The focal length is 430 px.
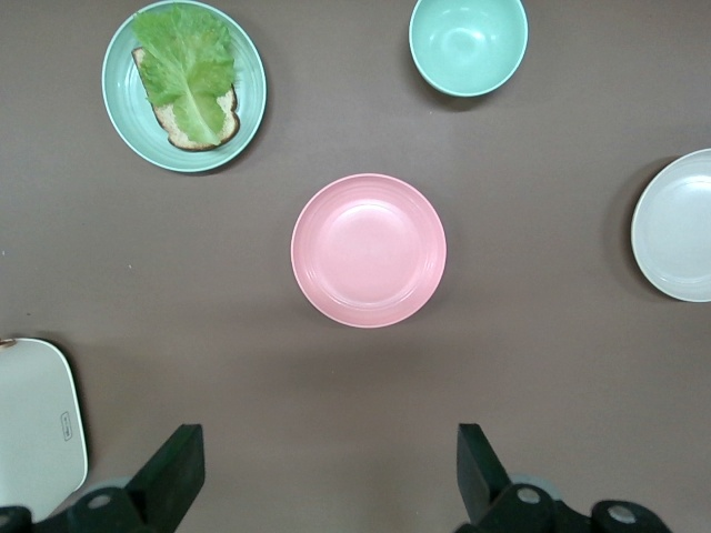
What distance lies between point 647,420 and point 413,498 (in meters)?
0.348

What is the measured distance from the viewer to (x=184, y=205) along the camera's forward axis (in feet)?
1.846

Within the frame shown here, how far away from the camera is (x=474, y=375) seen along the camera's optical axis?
0.594 m

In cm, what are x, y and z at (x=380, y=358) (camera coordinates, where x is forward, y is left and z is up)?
(59.3, -3.0, -11.9)

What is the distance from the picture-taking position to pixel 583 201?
1.833 ft

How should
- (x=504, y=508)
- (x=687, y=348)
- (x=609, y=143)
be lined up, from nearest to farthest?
(x=504, y=508) < (x=609, y=143) < (x=687, y=348)

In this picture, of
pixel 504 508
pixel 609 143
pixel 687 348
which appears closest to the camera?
pixel 504 508

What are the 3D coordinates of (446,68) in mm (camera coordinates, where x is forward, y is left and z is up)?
(531, -108, 252)

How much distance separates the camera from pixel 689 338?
58.5 centimetres

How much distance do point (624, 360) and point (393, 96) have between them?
0.475 meters

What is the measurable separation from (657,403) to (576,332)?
6.29 inches

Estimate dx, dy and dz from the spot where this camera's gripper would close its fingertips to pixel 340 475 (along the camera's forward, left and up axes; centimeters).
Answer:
(45.3, 1.6, -23.3)

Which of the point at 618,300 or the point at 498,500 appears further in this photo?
the point at 618,300

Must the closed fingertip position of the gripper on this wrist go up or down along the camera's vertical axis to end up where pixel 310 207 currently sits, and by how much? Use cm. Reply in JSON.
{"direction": "up", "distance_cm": 14.3}

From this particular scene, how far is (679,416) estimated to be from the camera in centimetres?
60.0

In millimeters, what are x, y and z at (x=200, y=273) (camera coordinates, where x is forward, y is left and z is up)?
(576, 212, -3)

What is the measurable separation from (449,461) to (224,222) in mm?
456

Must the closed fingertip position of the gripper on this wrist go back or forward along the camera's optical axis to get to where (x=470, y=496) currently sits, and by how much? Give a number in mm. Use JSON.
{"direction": "back", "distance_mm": 32}

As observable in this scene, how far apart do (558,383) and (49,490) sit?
666 millimetres

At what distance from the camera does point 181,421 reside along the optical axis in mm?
607

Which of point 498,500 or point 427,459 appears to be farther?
point 427,459

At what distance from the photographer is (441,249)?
0.548 m

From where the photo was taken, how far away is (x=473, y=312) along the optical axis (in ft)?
1.909

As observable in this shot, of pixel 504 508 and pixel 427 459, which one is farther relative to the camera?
pixel 427 459

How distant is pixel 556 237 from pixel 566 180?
0.243 ft

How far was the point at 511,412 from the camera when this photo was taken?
0.601m

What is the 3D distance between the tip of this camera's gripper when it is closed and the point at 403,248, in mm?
417
